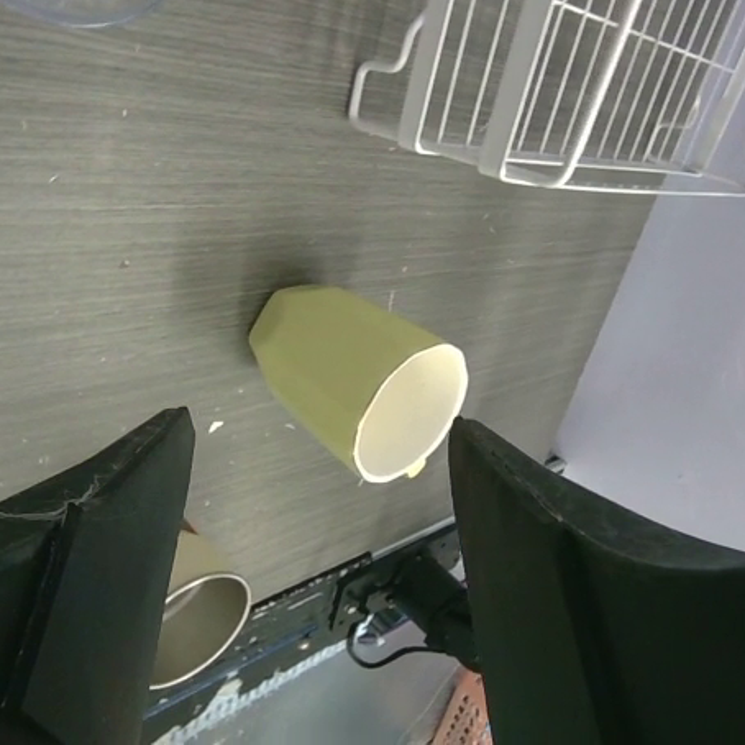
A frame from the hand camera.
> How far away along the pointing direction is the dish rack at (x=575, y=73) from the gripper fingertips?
387 mm.
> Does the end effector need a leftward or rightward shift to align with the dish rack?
Right.
